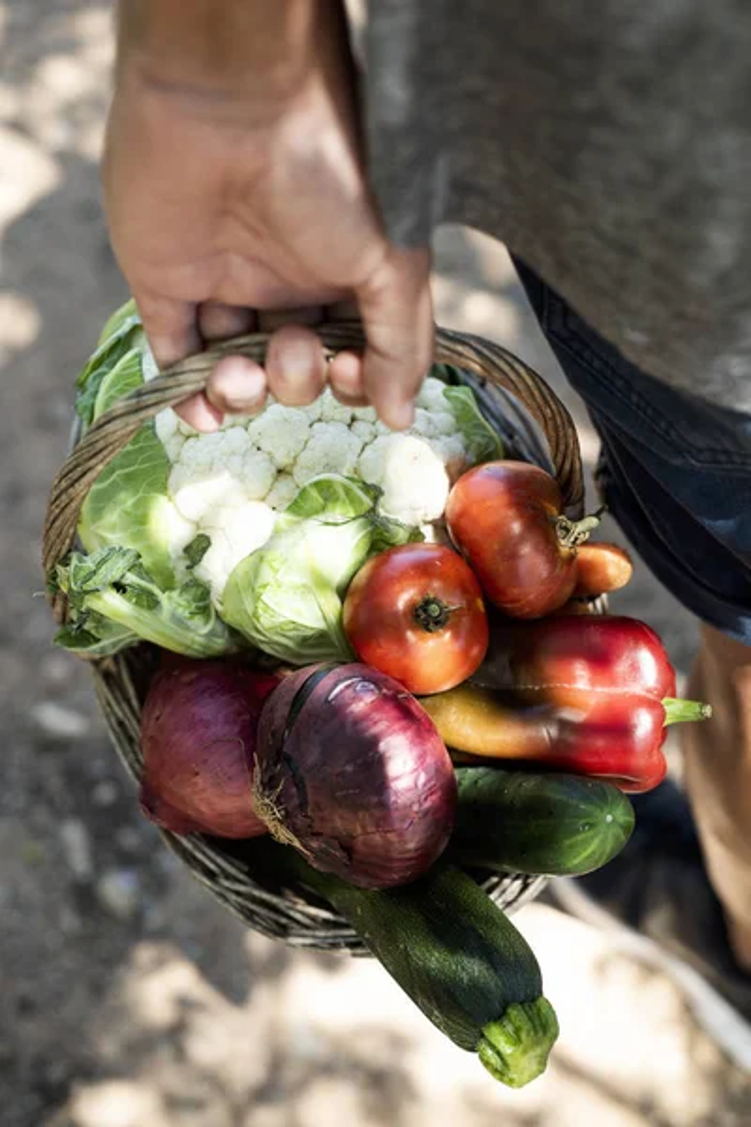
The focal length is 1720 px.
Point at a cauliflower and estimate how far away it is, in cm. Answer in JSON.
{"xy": [250, 513], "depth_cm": 85.3}
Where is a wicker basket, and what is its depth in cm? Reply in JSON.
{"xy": [139, 662], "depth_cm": 89.6}
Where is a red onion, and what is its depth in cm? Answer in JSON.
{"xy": [353, 776], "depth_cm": 74.7}
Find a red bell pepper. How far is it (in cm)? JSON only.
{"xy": [592, 694], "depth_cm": 80.4}
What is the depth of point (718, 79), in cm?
53.9
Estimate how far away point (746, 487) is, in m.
0.705
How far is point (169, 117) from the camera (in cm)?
58.8
